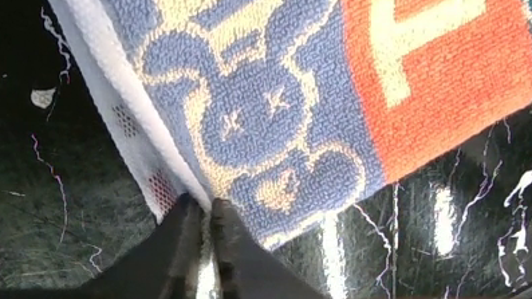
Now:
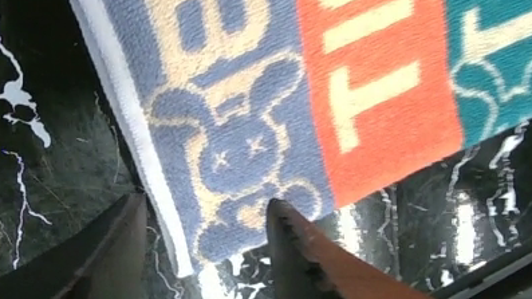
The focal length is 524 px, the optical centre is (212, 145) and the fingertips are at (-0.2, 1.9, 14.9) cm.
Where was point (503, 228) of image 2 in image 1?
[510, 269]
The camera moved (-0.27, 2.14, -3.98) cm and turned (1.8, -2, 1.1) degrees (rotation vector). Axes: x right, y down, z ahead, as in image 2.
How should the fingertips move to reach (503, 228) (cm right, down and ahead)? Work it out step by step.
Same point in image 1: (510, 269)
Lens distortion: small
Corrected for the turn = (510, 269) rotated by (-1.8, 2, -1.1) degrees = (540, 283)
Shift in y = 283 - 228 = 55 px
Pixels from centre = 283 - 145 = 138 px
Depth = (focal length * move down - pixels from centre * move ahead) / shift = (524 * 2.14 - 138 * (-3.98)) / 55 = (1121.36 - (-549.24)) / 55 = 1670.6 / 55 = 30.4 cm
Right of the camera ~ 17.1 cm
Down from the camera ~ 4.9 cm
Offset = (right, down, depth) - fingertips = (17.1, 4.9, 30.4) - (-0.2, 1.9, 14.9) = (17.3, 3.0, 15.5) cm
Would the fingertips close on that exact spot? no
